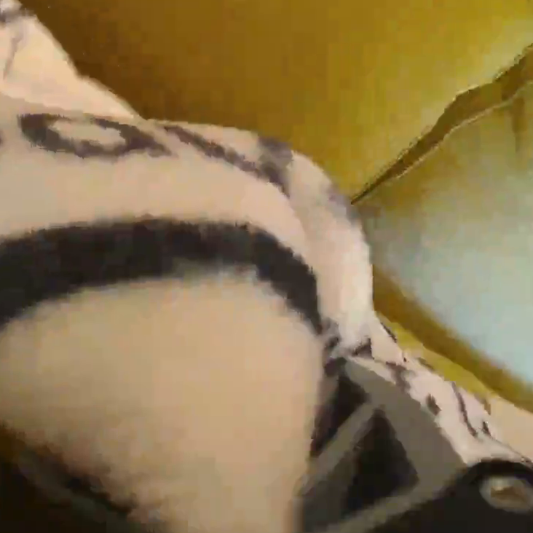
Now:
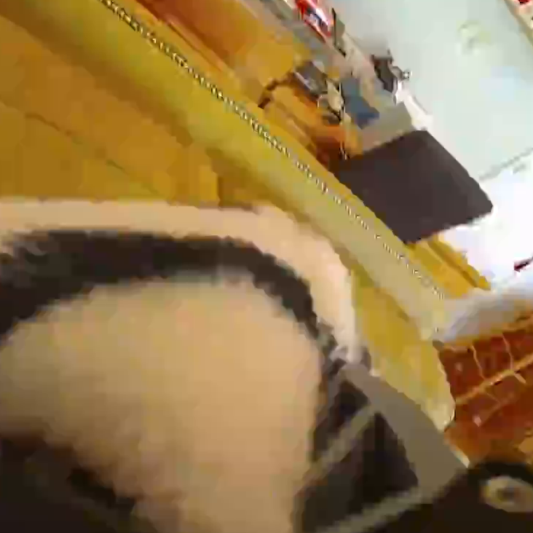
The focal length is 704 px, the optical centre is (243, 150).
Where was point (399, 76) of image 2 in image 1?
out of view
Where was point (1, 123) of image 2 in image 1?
out of view
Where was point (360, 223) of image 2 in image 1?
out of view
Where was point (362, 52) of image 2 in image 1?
out of view
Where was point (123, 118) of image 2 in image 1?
out of view
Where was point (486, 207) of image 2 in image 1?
out of view
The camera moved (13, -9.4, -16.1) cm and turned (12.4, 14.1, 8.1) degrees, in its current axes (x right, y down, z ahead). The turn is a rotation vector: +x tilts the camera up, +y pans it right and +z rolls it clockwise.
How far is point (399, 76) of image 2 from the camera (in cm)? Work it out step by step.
In image 1: out of view, so can't triangulate
Depth ≈ 268.5 cm
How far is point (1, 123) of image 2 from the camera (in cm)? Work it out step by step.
In image 1: out of view, so can't triangulate
Depth ≈ 65.8 cm
